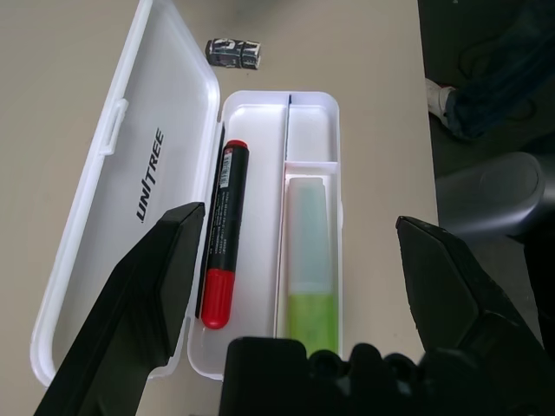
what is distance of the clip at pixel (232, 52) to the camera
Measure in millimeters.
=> Roughly 285 mm from the viewpoint.
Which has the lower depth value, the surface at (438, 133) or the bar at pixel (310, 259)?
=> Going with the bar at pixel (310, 259).
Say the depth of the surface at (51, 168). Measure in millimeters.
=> The surface at (51, 168) sits about 256 mm away.
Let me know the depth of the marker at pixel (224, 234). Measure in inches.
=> It's 8.5 in away.
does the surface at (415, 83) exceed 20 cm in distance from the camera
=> Yep
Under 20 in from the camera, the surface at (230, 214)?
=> Yep
